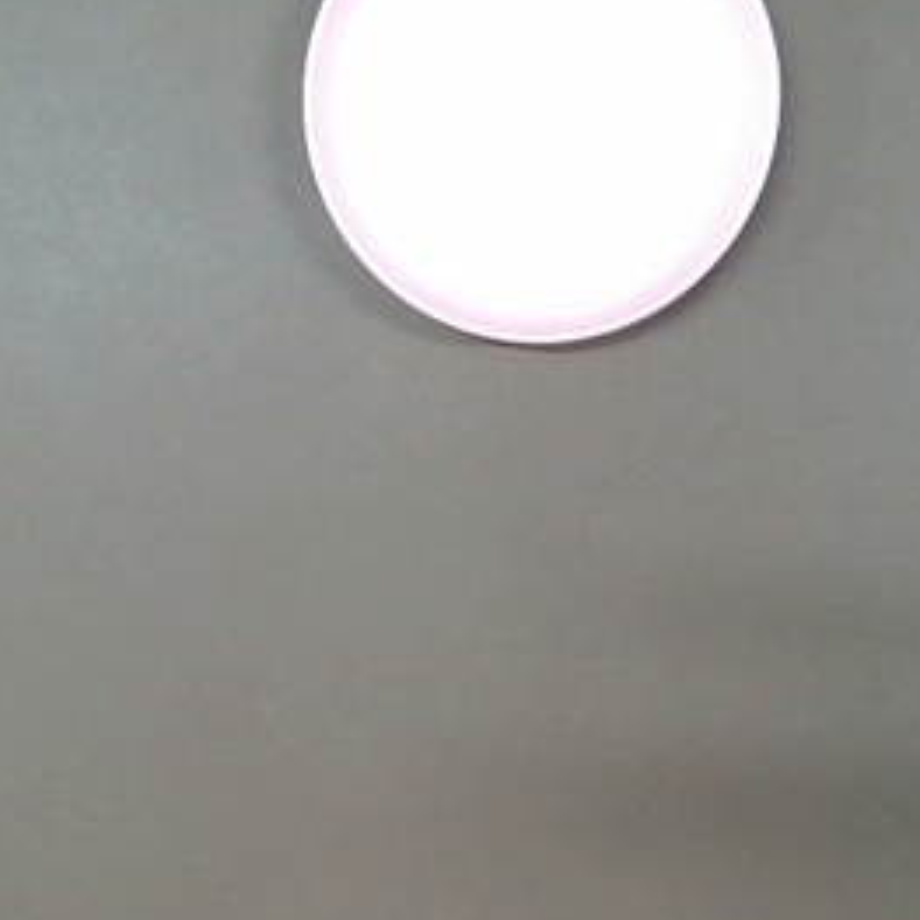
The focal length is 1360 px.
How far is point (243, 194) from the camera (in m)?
0.596
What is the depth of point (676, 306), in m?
0.600
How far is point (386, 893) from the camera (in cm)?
64.4
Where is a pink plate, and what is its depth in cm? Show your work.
Location: (540, 96)
Edge pixels: (306, 97), (778, 97)
Size in the image = 778 - 306 = 472 px
Actual size: about 19.7 cm
Distance from the camera = focal length * actual size / size in the image = 1360 * 19.7 / 472 = 56.8 cm
